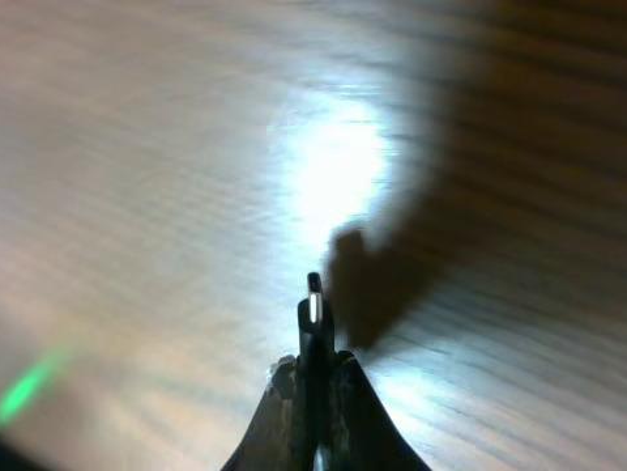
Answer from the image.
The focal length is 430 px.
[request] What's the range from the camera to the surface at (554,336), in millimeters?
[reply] It's about 76 mm away.
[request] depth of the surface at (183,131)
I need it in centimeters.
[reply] Roughly 8.0 cm from the viewpoint.
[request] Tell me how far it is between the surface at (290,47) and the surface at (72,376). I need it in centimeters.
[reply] Somewhere around 16.4 cm.
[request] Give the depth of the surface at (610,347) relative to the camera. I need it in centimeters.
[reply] 7.3 cm, roughly.
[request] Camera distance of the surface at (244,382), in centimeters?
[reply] The depth is 12.2 cm.
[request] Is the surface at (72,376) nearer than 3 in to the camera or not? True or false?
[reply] False
